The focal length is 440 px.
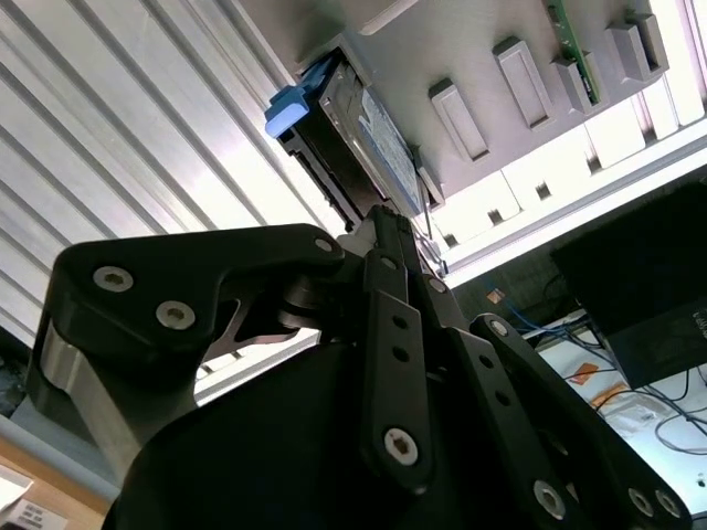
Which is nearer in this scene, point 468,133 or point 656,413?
point 468,133

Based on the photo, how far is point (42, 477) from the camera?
648mm

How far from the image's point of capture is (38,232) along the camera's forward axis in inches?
14.50

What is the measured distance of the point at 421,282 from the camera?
121 mm

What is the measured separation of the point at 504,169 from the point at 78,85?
1.022ft

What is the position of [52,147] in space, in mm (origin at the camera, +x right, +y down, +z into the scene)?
(-228, -88, 329)

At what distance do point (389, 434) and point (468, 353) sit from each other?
0.109 ft

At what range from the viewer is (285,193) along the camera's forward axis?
1.125ft

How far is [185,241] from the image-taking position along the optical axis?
9.2cm

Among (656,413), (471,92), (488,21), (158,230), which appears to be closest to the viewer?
(488,21)

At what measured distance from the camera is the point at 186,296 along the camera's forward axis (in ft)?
0.263

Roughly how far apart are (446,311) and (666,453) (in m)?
1.845

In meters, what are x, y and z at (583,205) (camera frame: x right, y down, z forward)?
(0.182, -0.044, 0.341)

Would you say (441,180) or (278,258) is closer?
(278,258)

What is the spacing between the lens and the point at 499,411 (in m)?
0.079

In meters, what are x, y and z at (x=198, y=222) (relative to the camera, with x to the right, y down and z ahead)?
(-0.127, -0.033, 0.359)

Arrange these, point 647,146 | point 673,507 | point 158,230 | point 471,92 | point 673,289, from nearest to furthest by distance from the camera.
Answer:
1. point 673,507
2. point 471,92
3. point 647,146
4. point 158,230
5. point 673,289

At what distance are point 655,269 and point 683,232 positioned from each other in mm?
127

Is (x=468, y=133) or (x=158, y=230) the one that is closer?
(x=468, y=133)

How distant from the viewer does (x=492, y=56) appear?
277 millimetres

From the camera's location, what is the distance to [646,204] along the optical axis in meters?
1.179

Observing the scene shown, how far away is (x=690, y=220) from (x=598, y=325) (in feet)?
1.181

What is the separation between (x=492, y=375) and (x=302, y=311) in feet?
0.156
